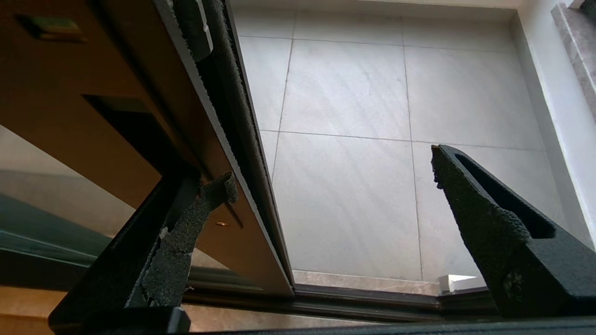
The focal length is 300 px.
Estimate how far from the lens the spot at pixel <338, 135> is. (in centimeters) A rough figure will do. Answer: ~139 centimeters
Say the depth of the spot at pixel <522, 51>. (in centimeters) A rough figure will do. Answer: ~158 centimeters
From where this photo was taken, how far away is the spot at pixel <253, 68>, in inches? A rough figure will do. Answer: ~61 inches
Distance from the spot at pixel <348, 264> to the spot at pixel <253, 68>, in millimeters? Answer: ~1062 millimeters
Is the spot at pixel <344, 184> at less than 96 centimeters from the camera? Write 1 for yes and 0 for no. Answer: 0
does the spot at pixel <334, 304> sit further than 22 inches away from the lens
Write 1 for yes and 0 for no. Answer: 1
